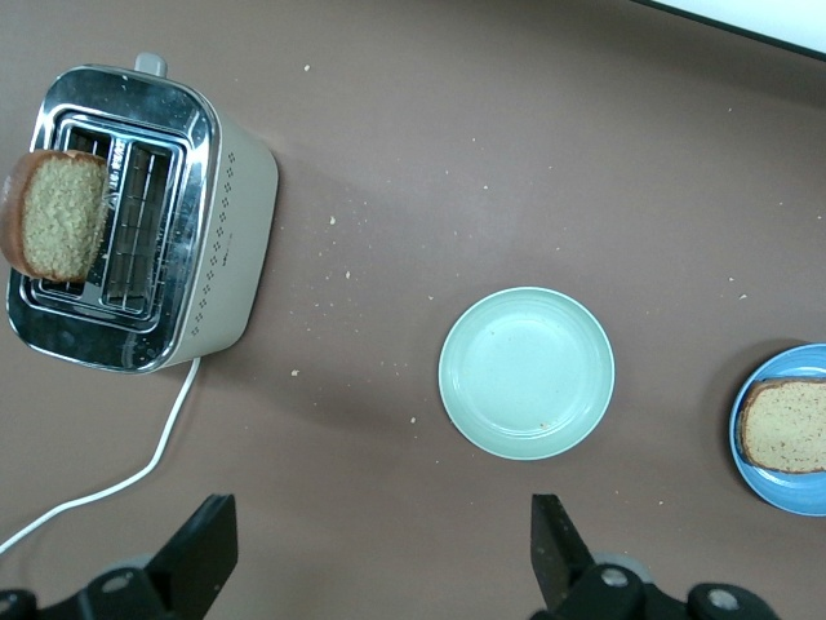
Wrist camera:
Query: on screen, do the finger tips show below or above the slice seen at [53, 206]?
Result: Below.
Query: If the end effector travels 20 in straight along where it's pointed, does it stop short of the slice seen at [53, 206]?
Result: Nope.
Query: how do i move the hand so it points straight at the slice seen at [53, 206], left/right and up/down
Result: Left: 10.8 in, up: 5.0 in.
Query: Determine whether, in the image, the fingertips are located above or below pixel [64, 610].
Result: Above.
